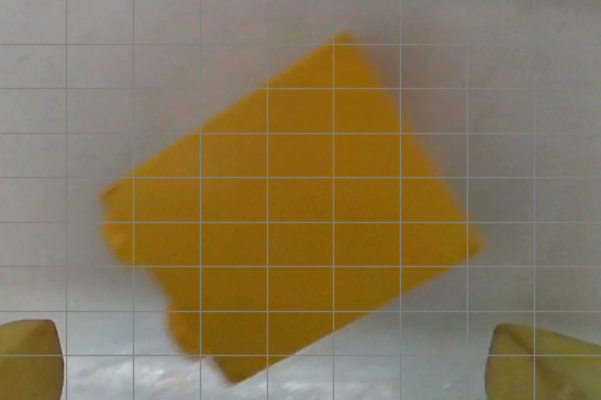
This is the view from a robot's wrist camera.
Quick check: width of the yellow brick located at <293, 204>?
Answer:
3.7 centimeters
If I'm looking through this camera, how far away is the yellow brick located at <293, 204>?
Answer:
7.2 centimeters
